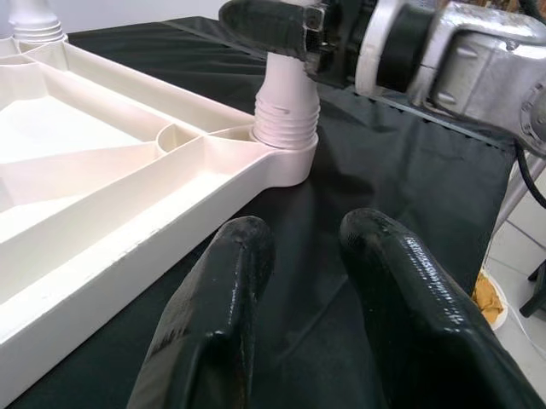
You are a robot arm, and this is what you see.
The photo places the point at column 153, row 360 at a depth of 2.3 inches.
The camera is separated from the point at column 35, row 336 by 5.4 inches.
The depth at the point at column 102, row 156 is 9.3 inches.
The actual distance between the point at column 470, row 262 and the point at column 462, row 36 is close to 5.8 inches.
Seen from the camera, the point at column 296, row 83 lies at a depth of 9.3 inches.
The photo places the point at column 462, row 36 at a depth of 7.1 inches.
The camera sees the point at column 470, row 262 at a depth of 9.6 inches.
